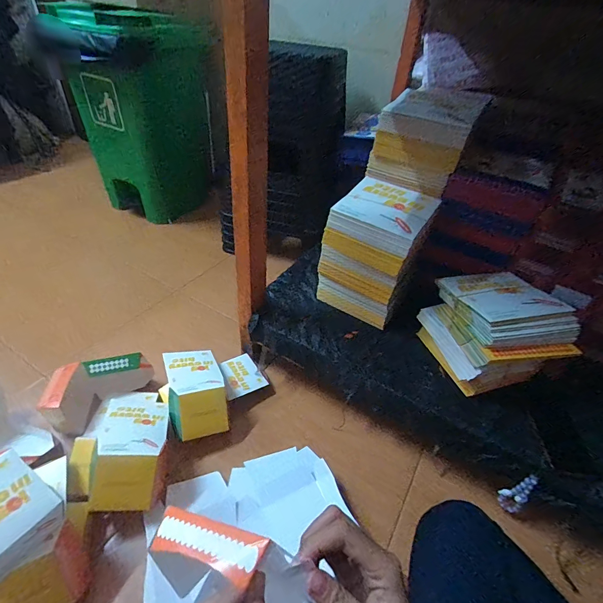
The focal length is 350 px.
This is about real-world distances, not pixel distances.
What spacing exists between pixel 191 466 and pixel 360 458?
1.074 ft

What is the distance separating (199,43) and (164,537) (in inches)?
44.93

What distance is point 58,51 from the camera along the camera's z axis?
1056mm

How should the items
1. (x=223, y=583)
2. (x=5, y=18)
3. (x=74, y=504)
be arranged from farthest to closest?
(x=5, y=18) → (x=74, y=504) → (x=223, y=583)

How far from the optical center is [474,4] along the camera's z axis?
0.852m

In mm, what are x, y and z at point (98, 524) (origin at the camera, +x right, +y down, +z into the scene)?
(-335, 369, 577)

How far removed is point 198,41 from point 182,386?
0.922 metres

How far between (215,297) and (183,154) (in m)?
0.536

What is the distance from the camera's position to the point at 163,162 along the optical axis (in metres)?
1.231

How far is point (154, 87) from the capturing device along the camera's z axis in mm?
1072

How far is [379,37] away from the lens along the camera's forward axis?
3.494ft

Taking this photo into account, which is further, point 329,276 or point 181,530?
point 329,276

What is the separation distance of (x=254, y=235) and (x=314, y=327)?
240 millimetres

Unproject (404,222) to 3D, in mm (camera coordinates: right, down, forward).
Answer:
(195, -149, 661)

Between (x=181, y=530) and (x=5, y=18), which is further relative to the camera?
(x=5, y=18)

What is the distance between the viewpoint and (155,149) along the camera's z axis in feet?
3.951

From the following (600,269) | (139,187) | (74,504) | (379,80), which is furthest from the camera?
(139,187)

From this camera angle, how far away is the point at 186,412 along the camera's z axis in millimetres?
668

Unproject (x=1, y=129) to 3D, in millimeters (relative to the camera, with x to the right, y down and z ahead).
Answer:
(-1383, -793, 1610)

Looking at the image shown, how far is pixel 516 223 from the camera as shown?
2.207 ft

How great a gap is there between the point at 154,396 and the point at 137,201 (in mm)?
941

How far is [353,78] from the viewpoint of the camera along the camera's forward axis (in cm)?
118.7

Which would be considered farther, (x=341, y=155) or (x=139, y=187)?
(x=139, y=187)
